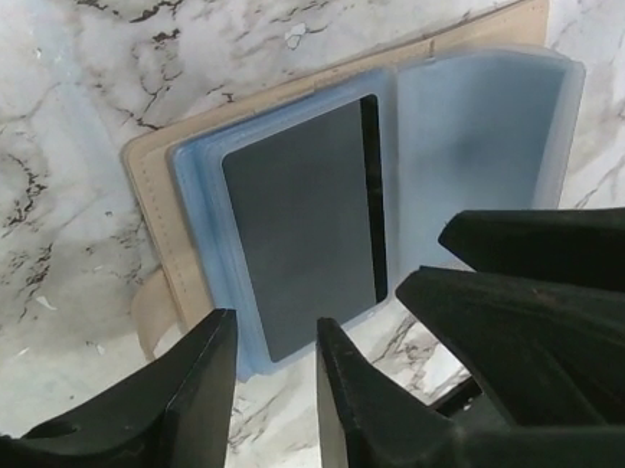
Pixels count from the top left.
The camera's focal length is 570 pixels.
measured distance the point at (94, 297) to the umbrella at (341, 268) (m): Not found
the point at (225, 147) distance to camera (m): 0.154
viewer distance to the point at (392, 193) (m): 0.201
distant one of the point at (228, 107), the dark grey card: dark grey card
